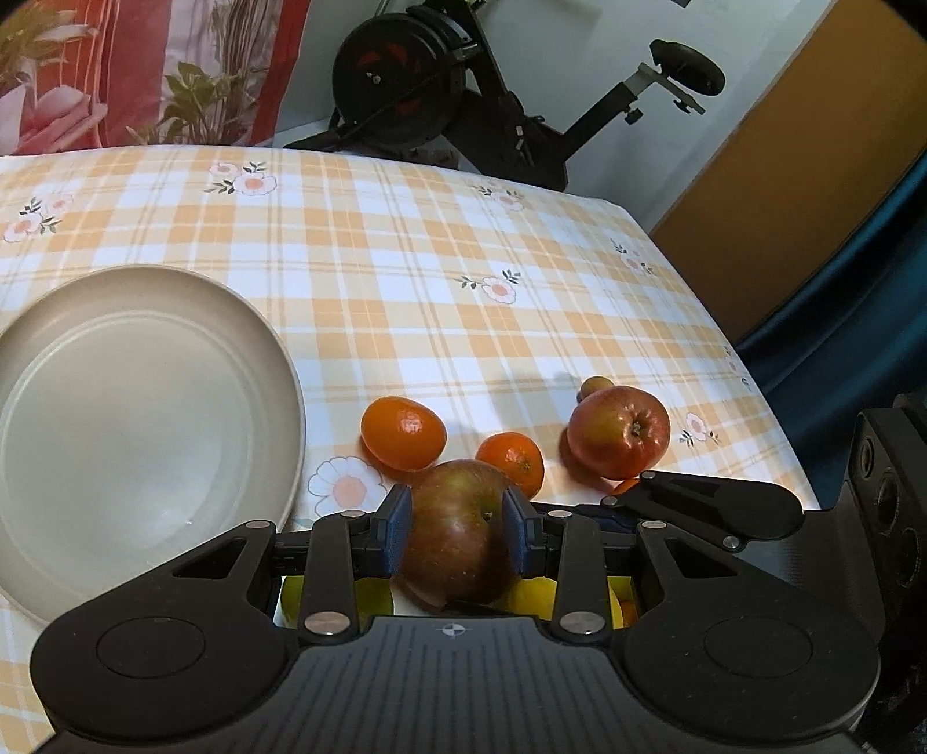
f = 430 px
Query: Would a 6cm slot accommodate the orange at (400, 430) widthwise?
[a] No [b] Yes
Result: b
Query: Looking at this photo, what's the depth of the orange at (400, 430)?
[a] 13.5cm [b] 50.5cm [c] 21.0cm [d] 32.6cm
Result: c
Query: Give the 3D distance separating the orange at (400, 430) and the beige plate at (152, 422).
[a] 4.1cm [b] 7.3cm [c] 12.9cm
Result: c
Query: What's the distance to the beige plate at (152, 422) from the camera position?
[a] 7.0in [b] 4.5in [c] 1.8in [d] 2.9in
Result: a
